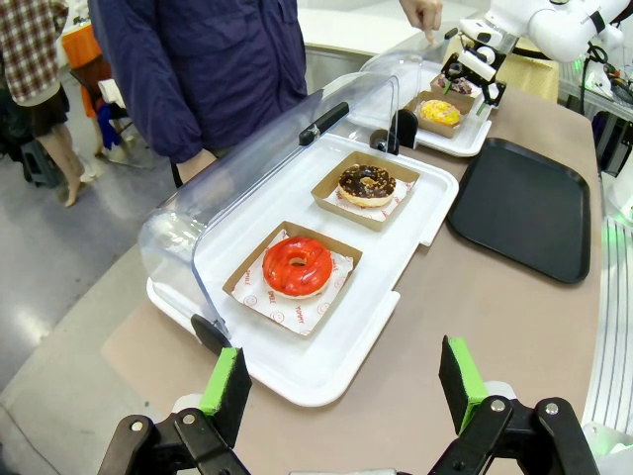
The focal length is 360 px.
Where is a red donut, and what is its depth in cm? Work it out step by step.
Pixel: (298, 264)
Endpoints: (264, 273), (331, 261)
Size in pixels = √((331 - 264)² + (273 - 261)²) = 68 px
Actual size ≈ 8.8 cm
Distance from the camera = focal length · actual size / size in pixels = 360 · 8.8 / 68 = 46.6 cm
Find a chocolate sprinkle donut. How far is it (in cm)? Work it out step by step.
Pixel: (361, 180)
Endpoints: (339, 181), (395, 181)
Size in pixels = 395 - 339 = 56 px
Actual size ≈ 9.4 cm
Distance from the camera = focal length · actual size / size in pixels = 360 · 9.4 / 56 = 60.4 cm
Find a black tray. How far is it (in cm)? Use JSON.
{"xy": [521, 203], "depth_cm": 58.1}
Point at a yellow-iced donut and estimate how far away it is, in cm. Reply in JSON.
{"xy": [442, 113], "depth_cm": 72.4}
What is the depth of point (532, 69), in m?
1.26
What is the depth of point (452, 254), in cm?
50.9
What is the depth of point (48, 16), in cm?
130.2
